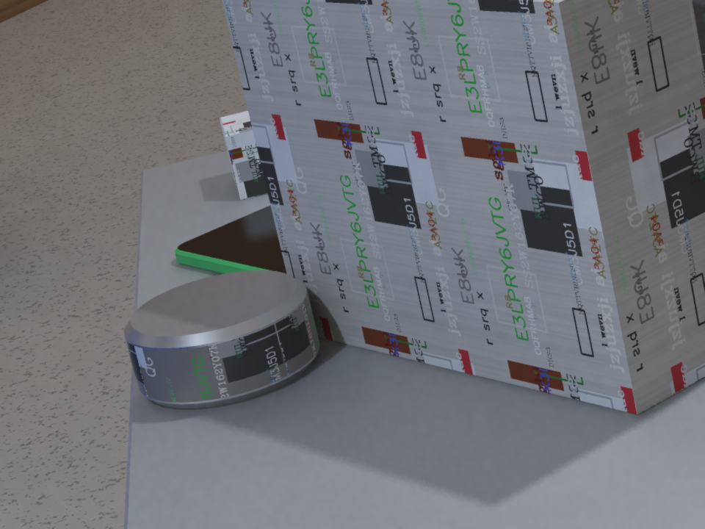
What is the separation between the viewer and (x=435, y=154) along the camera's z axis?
95.2 cm

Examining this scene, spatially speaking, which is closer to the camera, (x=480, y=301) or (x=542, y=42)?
(x=542, y=42)

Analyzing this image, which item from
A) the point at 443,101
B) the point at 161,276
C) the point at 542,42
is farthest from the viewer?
the point at 161,276

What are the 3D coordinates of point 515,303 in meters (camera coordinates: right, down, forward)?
(0.067, 0.016, 0.946)

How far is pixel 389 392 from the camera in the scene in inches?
39.02

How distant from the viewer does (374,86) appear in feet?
3.173

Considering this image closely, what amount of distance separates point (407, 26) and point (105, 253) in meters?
2.624

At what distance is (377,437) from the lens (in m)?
0.947

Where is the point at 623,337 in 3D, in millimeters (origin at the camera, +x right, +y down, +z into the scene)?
(105, 28, 900)

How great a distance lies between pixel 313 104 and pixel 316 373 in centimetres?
12.1

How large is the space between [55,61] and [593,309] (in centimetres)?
413.8

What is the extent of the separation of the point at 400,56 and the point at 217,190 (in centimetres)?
41.6

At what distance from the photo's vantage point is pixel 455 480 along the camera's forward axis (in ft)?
2.921

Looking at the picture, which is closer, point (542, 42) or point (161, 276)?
point (542, 42)

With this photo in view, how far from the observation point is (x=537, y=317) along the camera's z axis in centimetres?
93.8

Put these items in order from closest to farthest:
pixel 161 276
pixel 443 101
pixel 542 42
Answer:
pixel 542 42 → pixel 443 101 → pixel 161 276

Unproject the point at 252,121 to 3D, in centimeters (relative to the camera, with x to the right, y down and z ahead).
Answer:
(-4.6, -6.5, 105.0)

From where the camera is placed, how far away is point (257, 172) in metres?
1.314

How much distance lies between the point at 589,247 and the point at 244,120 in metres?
0.465

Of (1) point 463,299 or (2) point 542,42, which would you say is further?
(1) point 463,299

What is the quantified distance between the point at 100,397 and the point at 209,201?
1635mm

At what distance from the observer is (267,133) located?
1.044 metres

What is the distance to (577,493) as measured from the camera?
0.856m
